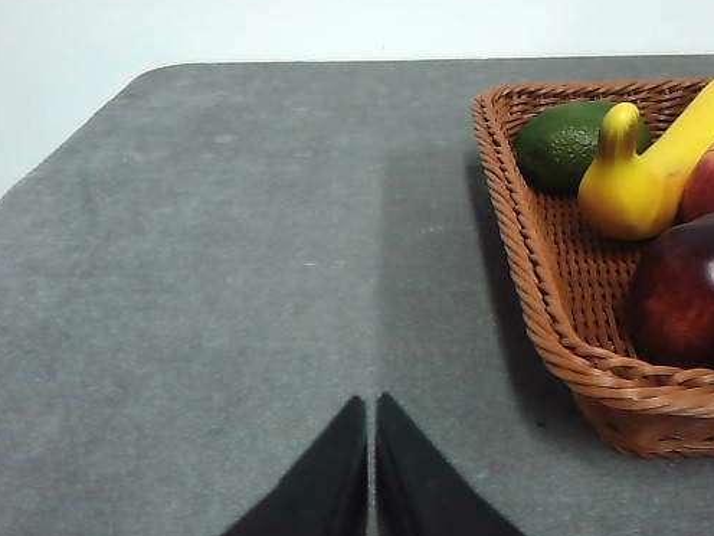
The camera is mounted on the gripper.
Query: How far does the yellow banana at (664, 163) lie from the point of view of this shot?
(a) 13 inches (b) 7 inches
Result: a
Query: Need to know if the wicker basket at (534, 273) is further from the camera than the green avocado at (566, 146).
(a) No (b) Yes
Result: a
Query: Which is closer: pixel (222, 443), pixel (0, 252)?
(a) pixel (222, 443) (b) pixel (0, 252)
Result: a
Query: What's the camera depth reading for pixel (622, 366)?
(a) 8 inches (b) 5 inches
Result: a
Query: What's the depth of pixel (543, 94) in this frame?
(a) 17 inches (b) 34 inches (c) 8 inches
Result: a
